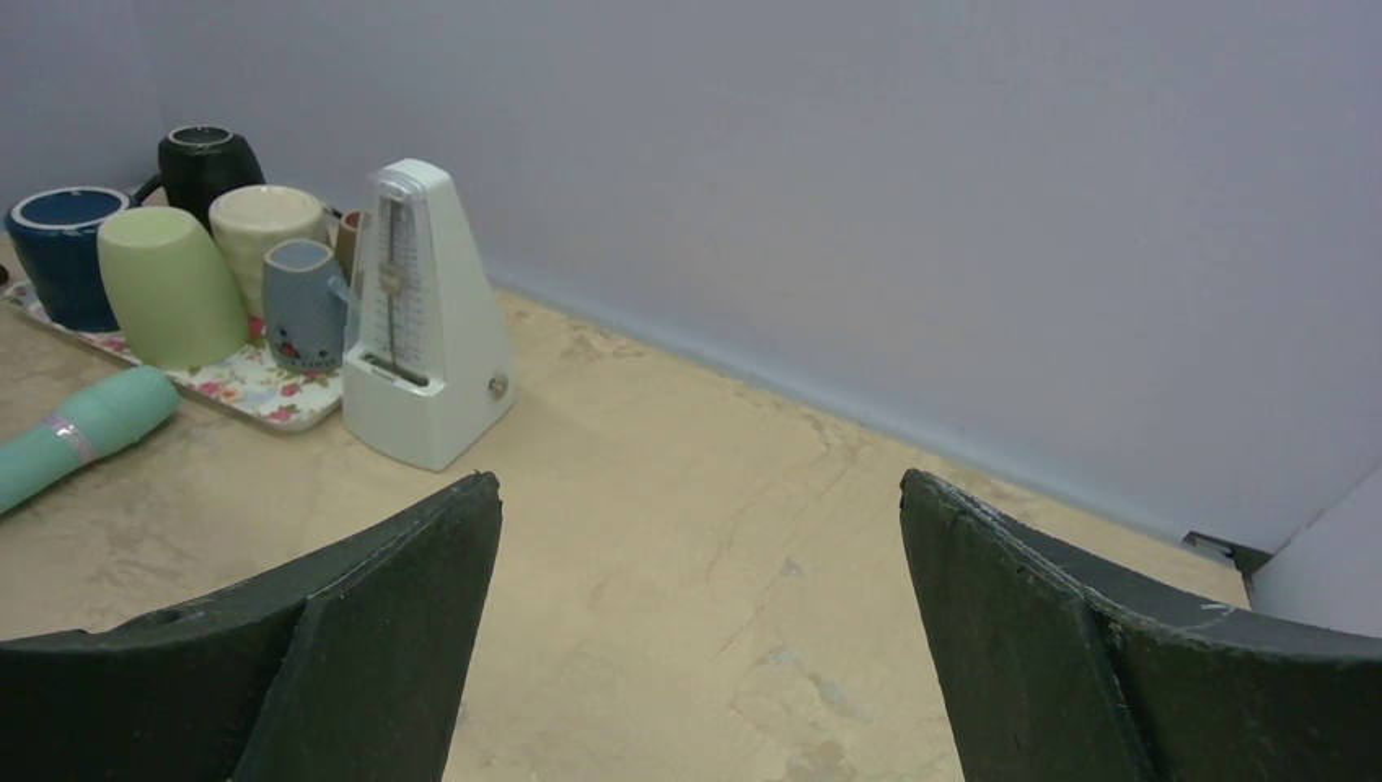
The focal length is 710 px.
Q1. If the robot shifts sideways to the camera's left, does it go away from or toward the flowered tray at x=286, y=398?
A1. Toward

Q2. Swinging the camera to the left, is the grey ceramic mug lost from view earlier or later than the middle of the current shot?
A2. Later

